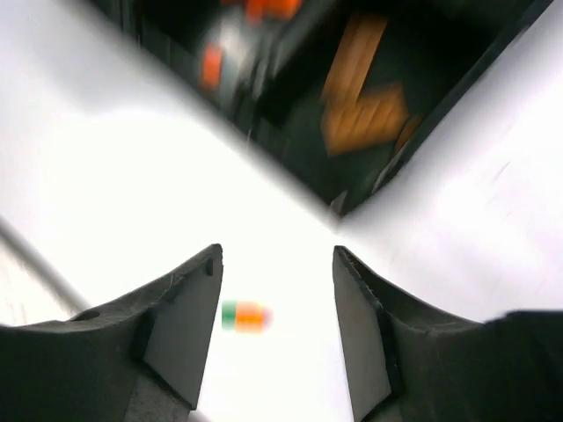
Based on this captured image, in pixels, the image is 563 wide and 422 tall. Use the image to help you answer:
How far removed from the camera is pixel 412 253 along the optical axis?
0.31 meters

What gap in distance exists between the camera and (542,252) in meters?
0.30

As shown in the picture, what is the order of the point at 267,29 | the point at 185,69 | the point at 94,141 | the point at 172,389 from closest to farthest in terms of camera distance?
1. the point at 172,389
2. the point at 185,69
3. the point at 267,29
4. the point at 94,141

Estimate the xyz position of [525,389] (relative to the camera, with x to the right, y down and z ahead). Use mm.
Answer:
(21, 16, 30)

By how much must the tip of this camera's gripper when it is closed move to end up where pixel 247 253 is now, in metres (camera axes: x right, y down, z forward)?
(-0.032, 0.023, 0.172)

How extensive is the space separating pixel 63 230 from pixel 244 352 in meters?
0.21

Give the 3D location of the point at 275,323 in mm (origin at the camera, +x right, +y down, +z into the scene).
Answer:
(-12, 108, 325)

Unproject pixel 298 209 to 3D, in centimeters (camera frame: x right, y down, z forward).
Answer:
(0.9, 0.0, 31.4)

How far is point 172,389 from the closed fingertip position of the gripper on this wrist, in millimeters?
74

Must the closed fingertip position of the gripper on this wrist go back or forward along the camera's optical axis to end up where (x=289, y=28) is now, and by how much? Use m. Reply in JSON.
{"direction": "forward", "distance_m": 0.075}

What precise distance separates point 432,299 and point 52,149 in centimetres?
38.3

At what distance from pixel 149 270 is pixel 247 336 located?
0.372 feet

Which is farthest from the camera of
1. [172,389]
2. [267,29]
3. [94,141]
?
[94,141]

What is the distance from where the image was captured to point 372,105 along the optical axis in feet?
0.97

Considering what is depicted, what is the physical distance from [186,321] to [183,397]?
0.065 feet

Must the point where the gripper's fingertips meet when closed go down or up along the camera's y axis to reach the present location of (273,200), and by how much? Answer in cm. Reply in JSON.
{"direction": "up", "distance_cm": 2.7}

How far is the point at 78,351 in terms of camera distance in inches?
1.87

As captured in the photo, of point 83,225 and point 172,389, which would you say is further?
point 83,225

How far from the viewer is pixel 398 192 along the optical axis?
1.002 ft

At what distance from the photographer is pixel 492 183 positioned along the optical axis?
299mm

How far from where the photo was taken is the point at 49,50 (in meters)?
0.32

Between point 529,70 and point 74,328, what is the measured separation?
1.178ft

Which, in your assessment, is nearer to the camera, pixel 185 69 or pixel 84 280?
pixel 185 69

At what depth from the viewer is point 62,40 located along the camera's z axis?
31.7cm

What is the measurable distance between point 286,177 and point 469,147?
16.1 cm

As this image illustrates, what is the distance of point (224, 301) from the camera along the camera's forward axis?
1.074 feet

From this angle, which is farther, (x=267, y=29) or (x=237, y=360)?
(x=237, y=360)
